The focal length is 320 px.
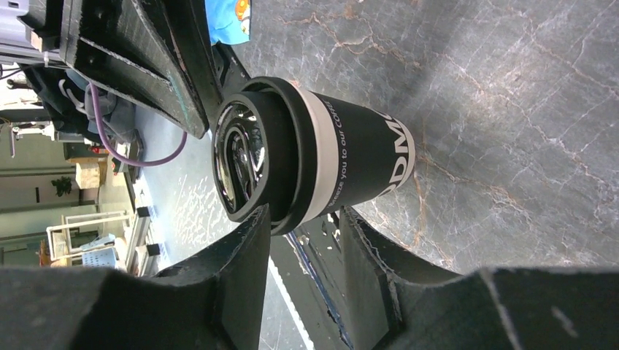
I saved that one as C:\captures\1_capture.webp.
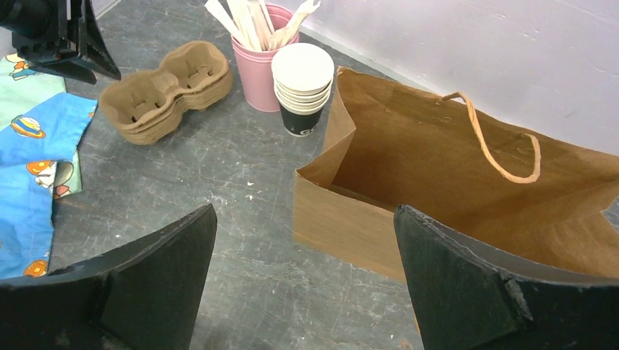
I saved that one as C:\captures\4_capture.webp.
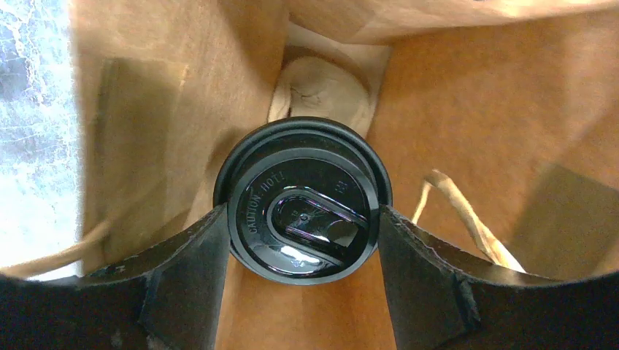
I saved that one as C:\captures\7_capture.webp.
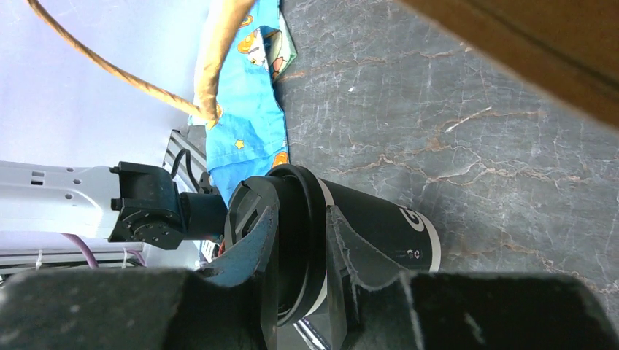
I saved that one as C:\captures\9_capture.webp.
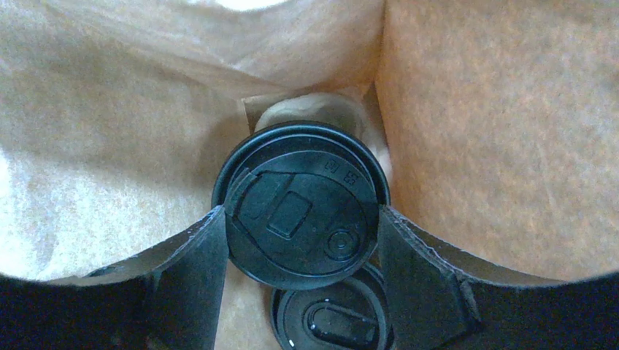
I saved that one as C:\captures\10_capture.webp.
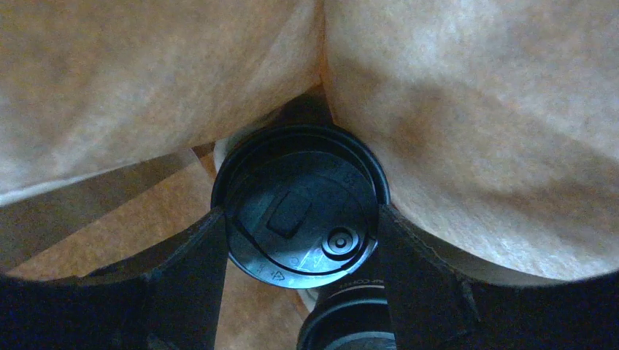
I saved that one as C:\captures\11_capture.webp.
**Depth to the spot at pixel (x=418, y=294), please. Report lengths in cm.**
9.2 centimetres

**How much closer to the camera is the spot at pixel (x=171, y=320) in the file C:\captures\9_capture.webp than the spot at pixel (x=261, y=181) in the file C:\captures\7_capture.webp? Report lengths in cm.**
10.9 centimetres

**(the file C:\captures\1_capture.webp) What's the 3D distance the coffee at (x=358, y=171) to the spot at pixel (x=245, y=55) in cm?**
29.4 centimetres

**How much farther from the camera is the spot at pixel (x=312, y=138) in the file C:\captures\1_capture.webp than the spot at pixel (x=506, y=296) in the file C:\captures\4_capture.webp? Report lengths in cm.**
8.1 centimetres

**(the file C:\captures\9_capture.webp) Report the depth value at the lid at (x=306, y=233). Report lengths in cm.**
14.1 centimetres

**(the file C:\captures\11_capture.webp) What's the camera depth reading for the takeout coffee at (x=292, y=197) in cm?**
14.1 centimetres

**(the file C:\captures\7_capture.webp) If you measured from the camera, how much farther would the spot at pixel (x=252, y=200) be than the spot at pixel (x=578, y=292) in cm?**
10.1 centimetres

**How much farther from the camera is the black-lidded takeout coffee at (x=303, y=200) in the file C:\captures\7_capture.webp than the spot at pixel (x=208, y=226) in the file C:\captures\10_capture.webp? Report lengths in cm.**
3.1 centimetres

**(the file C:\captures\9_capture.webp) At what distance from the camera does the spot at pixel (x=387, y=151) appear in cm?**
26.9 centimetres

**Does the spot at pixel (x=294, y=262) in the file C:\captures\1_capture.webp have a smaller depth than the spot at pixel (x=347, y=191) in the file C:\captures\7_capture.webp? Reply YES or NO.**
NO

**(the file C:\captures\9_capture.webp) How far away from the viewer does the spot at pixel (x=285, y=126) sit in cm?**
37.7 centimetres

